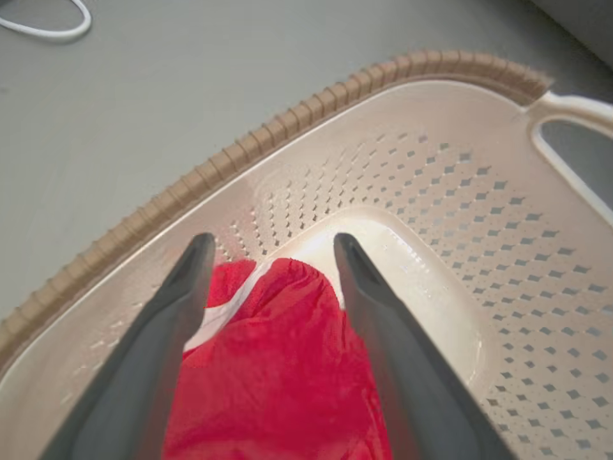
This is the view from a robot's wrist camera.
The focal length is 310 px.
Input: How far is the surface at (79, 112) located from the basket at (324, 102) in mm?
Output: 285 mm
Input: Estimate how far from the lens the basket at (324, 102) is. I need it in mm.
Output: 137 mm
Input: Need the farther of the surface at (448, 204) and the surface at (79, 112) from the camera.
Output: the surface at (79, 112)
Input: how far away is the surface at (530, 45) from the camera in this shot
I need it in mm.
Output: 352 mm
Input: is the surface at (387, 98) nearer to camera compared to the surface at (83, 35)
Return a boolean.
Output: true
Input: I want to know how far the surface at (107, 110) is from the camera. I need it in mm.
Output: 290 mm
